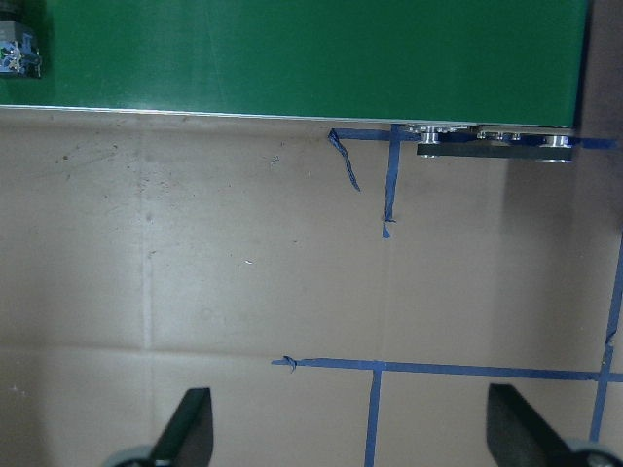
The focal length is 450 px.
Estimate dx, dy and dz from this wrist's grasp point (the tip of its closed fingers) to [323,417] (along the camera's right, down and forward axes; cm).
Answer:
(-0.1, 14.3, 33.2)

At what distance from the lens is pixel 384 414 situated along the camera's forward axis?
1.605 feet

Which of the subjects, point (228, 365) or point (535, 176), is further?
point (228, 365)

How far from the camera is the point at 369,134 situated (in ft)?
1.450

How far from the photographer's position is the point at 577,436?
486mm

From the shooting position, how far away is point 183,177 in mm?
455

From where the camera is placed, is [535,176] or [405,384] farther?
[405,384]

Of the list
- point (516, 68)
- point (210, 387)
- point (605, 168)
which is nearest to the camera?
point (516, 68)

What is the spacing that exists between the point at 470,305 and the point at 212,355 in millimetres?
276

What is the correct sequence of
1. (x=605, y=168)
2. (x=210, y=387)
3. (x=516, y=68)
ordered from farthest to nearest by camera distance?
1. (x=210, y=387)
2. (x=605, y=168)
3. (x=516, y=68)

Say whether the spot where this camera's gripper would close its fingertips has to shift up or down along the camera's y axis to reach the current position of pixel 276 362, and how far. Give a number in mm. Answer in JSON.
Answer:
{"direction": "down", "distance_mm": 80}

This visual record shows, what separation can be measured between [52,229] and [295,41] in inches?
12.35

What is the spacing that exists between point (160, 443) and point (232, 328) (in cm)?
37.2

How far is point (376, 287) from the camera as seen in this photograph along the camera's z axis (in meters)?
0.467

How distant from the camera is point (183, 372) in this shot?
488 mm

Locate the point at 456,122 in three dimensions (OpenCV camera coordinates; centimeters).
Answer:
(11.6, -9.1, 36.8)

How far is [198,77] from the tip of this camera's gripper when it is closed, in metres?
0.299

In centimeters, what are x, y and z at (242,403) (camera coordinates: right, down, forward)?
(-7.7, 18.5, 49.2)

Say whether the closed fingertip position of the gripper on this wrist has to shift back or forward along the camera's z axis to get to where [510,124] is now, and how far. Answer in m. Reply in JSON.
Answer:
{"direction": "forward", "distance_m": 0.207}

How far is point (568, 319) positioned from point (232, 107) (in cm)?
39.3

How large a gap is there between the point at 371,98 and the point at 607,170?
0.842 ft

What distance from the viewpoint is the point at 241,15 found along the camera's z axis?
0.362 metres

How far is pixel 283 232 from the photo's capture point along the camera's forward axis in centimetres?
46.1

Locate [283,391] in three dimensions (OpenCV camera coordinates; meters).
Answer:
(-0.032, 0.171, 0.488)

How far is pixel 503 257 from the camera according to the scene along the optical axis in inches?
18.04

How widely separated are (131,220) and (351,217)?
224mm
